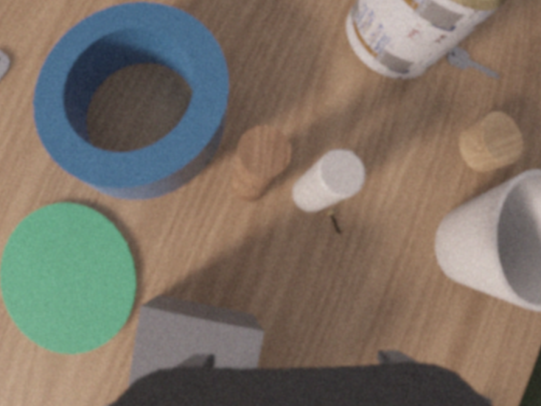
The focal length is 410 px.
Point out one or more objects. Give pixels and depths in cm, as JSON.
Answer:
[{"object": "cube", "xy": [193, 335], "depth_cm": 19.0}, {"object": "cup", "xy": [524, 241], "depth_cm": 25.3}, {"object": "coaster", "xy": [67, 279], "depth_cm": 23.8}, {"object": "cylinder", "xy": [258, 162], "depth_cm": 17.8}]

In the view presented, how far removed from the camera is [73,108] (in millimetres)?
229

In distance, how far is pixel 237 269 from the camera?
0.843 ft

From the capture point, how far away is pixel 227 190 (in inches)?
10.34

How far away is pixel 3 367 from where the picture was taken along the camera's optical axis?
0.227m

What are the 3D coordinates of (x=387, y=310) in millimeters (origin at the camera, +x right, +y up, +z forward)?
(79, -73, 266)

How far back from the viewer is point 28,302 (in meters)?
0.232

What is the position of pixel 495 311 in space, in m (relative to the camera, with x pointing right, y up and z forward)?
(0.172, -0.083, 0.277)

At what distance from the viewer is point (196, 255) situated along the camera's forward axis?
25.5 centimetres

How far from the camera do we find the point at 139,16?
0.220m

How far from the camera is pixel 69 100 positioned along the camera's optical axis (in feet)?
0.721
